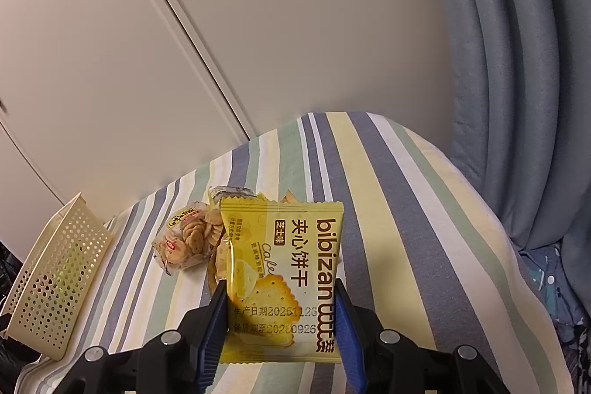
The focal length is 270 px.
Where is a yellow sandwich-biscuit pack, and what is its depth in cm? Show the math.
Location: (281, 261)
Edge pixels: (225, 275), (336, 275)
Apparent size = 336 - 225 = 111 px
Physical size ≈ 4.6 cm
Depth = focal length · physical size / apparent size = 270 · 4.6 / 111 = 11.2 cm
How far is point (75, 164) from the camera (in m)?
0.404
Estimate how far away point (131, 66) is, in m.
0.313
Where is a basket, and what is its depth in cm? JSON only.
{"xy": [59, 270], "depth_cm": 29.6}
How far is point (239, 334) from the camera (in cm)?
10.3
